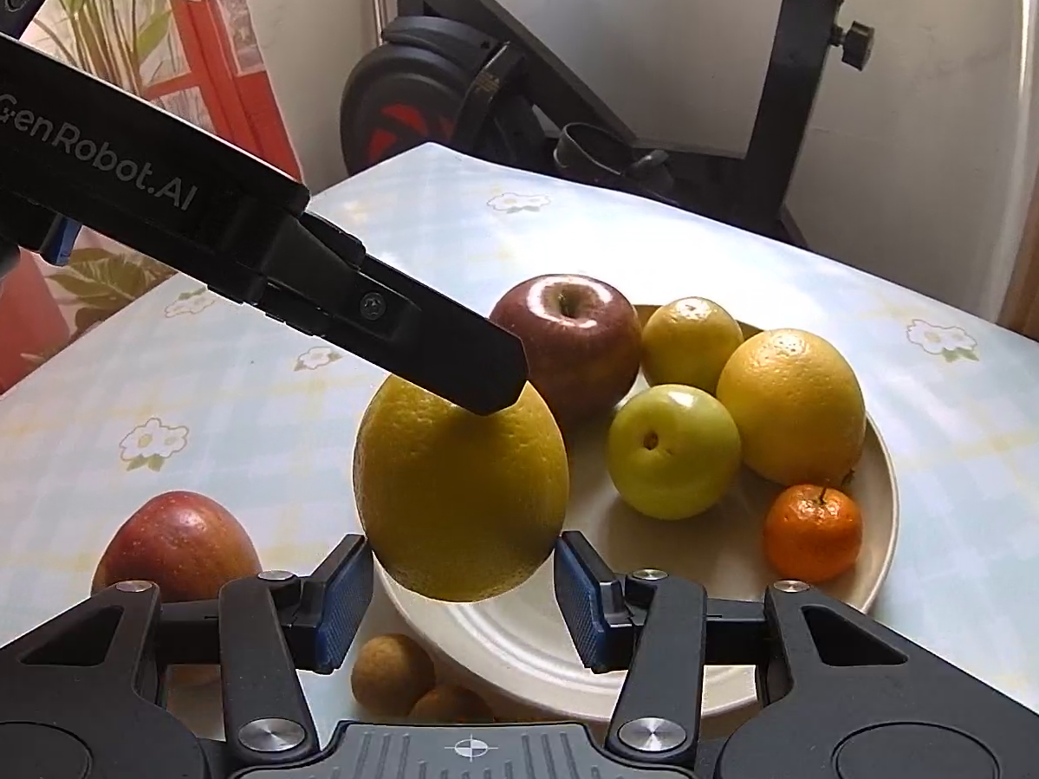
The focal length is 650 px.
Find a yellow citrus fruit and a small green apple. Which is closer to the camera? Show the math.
Yellow citrus fruit: at (461, 497), depth: about 12.4 cm
Small green apple: at (673, 438), depth: about 20.3 cm
Depths: 12.4 < 20.3
Answer: yellow citrus fruit
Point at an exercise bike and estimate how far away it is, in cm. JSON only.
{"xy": [457, 74], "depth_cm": 87.2}
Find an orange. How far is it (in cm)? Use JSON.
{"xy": [813, 529], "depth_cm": 18.2}
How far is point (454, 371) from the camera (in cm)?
12.1
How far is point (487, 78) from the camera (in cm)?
82.3
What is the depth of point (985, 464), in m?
0.215
